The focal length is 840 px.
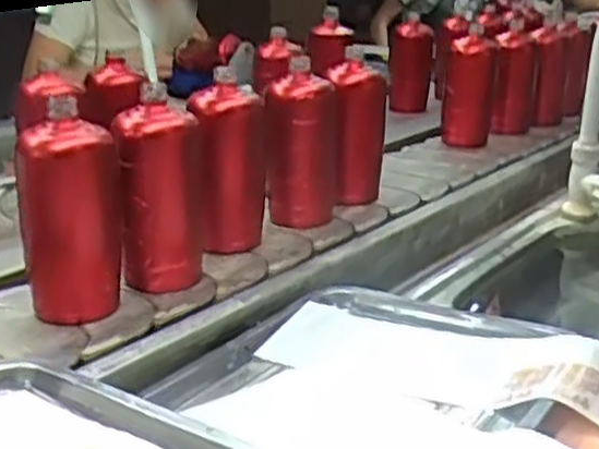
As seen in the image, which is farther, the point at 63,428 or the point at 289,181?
the point at 289,181

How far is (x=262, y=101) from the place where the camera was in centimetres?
92.9

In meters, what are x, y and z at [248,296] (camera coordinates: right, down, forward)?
(-0.046, 0.065, 0.752)

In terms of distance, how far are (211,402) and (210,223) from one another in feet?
0.835

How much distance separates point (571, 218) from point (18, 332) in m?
0.712

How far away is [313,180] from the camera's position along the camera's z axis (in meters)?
1.020

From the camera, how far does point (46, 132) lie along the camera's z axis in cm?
71.5

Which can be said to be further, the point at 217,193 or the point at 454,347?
the point at 217,193

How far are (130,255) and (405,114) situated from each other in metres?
1.250

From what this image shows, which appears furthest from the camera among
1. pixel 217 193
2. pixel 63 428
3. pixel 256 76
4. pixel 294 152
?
pixel 256 76

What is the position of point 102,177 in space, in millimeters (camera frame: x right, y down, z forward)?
(-174, -42, 734)

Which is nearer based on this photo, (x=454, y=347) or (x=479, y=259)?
(x=454, y=347)

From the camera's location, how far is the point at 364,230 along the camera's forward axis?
0.951 meters

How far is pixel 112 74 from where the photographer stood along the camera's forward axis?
3.590 ft

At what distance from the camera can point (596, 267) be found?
1.029 meters

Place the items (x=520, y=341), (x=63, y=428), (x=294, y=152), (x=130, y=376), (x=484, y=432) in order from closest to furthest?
(x=63, y=428) < (x=484, y=432) < (x=130, y=376) < (x=520, y=341) < (x=294, y=152)

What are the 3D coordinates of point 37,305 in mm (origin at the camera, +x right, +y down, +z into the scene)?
(-236, 73, 749)

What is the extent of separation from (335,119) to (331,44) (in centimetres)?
37.9

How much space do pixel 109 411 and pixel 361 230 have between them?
492mm

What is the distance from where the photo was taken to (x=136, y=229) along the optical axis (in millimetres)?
791

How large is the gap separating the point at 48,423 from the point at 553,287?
2.298 feet

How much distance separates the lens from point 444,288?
87.1 cm

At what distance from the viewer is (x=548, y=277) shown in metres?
1.034
